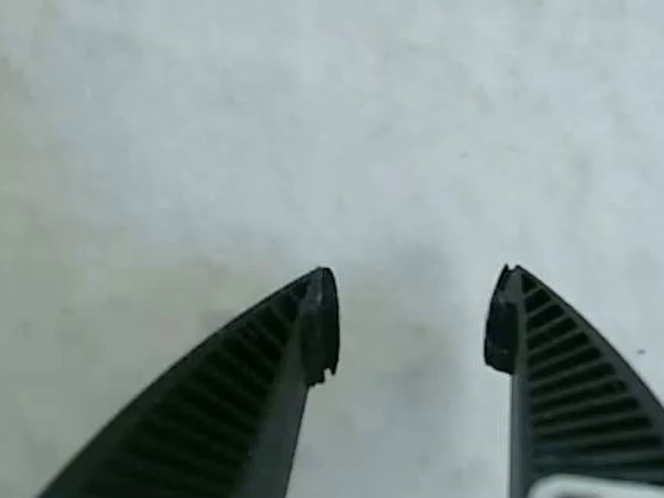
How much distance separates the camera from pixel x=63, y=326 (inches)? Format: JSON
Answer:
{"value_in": 7.6}
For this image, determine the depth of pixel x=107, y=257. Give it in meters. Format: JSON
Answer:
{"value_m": 0.195}
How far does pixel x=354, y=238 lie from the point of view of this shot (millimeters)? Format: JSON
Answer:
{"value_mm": 197}
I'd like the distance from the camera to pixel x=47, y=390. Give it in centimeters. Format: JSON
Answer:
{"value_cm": 19.2}
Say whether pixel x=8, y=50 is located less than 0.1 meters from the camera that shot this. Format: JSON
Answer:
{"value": false}
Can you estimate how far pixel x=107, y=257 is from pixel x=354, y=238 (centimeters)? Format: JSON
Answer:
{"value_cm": 6.6}
